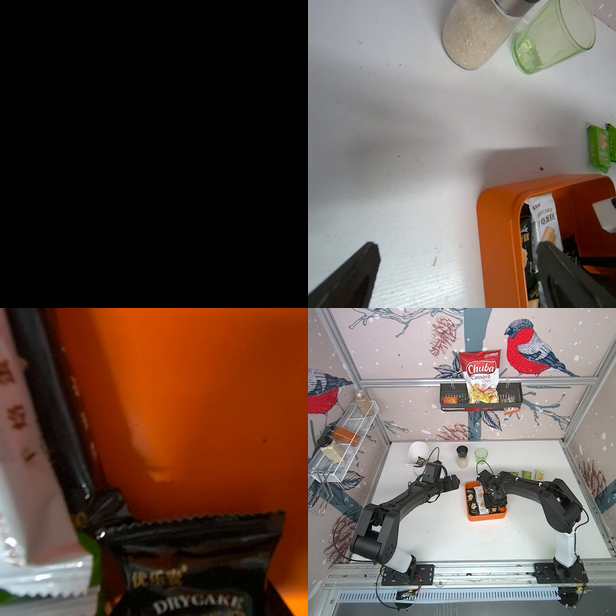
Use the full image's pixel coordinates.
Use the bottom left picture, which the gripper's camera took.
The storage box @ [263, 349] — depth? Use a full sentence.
The camera sees the storage box @ [263, 349] at a depth of 0.059 m.

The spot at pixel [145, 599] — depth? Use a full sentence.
The camera sees the spot at pixel [145, 599] at a depth of 0.075 m.

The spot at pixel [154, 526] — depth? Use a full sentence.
The camera sees the spot at pixel [154, 526] at a depth of 0.070 m.

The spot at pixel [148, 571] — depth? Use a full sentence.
The camera sees the spot at pixel [148, 571] at a depth of 0.072 m.

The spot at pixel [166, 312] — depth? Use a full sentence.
The camera sees the spot at pixel [166, 312] at a depth of 0.059 m.

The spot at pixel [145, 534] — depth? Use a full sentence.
The camera sees the spot at pixel [145, 534] at a depth of 0.070 m.

